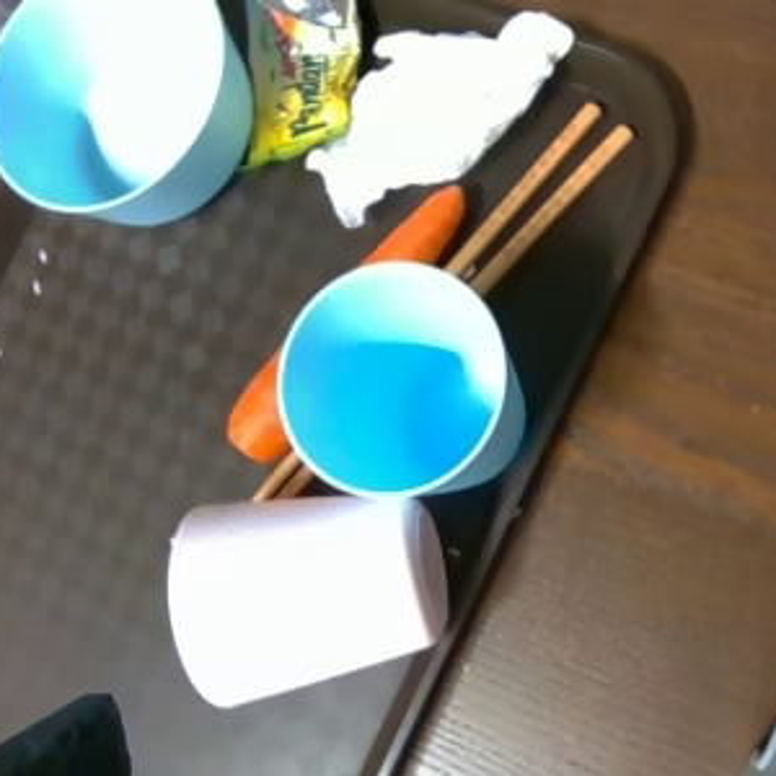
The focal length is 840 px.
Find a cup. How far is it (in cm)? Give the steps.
Location: (306, 578)
Edges: (286, 499), (326, 678)
Size in the image = sqrt((326 - 286)^2 + (678 - 499)^2) = 183 px
True size: about 6.5 cm
Distance = focal length * true size / size in the image = 840 * 6.5 / 183 = 29.8 cm
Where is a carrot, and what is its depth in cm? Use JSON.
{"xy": [415, 244], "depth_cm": 34.0}
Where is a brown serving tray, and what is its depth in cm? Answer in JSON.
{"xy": [53, 451], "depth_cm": 38.9}
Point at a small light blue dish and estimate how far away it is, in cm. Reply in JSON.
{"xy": [117, 89], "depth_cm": 39.1}
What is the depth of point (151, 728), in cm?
36.1
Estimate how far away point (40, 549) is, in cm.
38.4
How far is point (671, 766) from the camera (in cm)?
31.5
